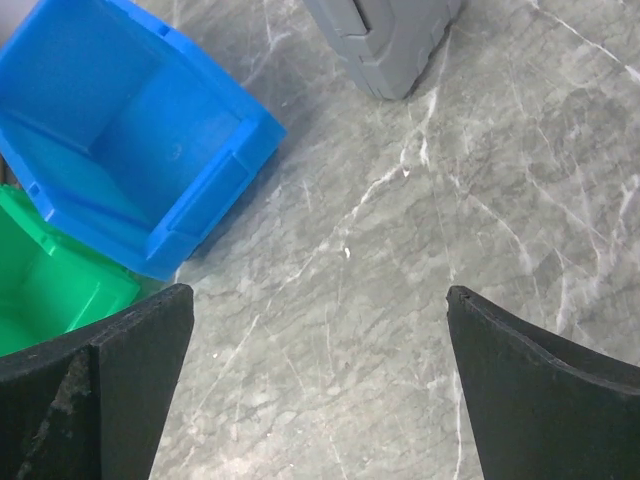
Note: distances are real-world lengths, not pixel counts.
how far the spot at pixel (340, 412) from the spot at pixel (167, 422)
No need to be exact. 14 centimeters
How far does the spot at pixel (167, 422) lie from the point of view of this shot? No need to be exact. 34 centimeters
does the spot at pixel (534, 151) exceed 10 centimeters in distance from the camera Yes
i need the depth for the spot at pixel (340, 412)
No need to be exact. 29 centimeters
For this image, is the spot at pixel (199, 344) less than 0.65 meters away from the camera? Yes
